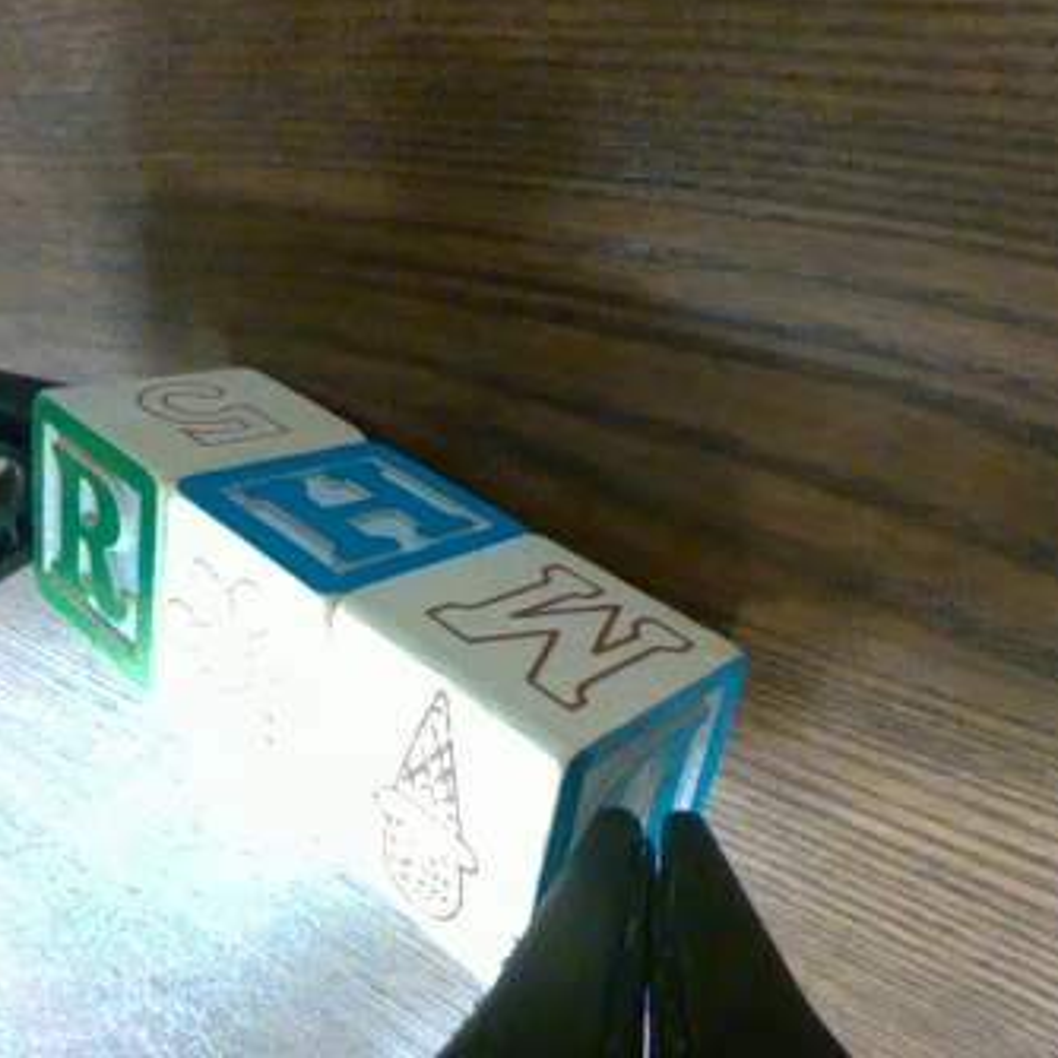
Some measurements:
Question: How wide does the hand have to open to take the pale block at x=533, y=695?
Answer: 0.040 metres

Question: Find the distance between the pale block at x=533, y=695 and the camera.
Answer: 0.091 metres

